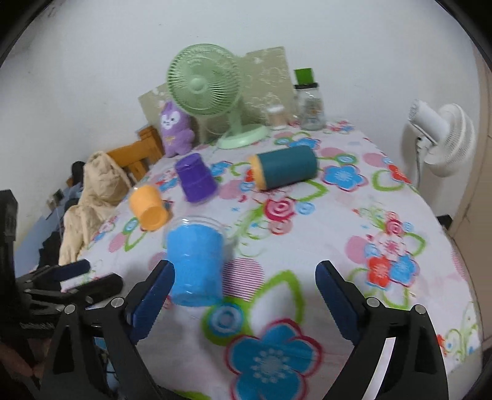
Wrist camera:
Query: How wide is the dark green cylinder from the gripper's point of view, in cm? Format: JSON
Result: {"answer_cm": 6.0}
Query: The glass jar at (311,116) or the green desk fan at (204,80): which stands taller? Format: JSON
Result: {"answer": "green desk fan"}
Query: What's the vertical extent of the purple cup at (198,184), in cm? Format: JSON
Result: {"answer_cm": 8.0}
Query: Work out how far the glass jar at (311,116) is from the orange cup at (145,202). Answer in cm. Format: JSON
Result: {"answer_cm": 47.1}
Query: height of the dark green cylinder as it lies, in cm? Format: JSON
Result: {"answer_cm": 5.3}
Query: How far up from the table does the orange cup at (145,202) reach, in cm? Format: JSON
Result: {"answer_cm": 6.3}
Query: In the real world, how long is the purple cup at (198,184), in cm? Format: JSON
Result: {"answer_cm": 8.7}
